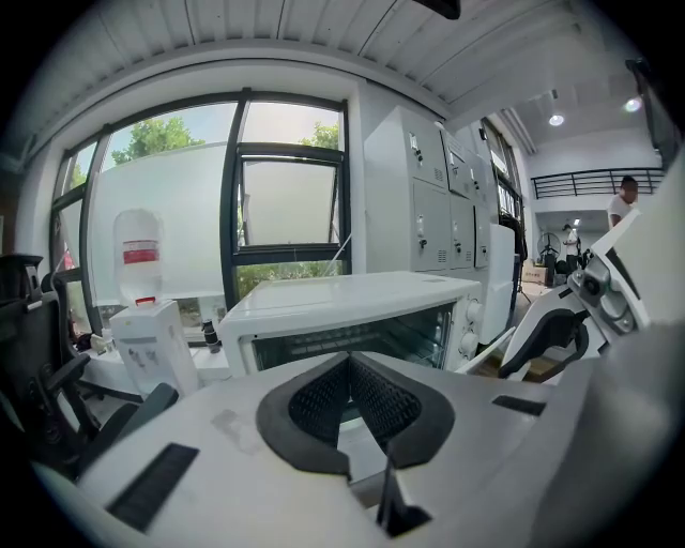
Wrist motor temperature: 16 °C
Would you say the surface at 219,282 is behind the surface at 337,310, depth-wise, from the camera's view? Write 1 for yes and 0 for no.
1

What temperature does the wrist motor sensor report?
The wrist motor sensor reports a temperature of 16 °C.

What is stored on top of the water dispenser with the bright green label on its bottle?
The bottle's label is red, not green.

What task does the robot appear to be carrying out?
The gripper appears to be positioned in front of a white countertop oven, possibly to operate it.

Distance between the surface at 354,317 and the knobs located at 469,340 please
Approximately 25 cm

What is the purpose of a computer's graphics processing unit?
A graphics processing unit performs many calculations in parallel, chiefly to render images and video.

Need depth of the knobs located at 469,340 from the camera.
Approximately 25 cm

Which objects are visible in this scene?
Toaster oven, water dispenser, lockers, windows, office chair, people, gripper

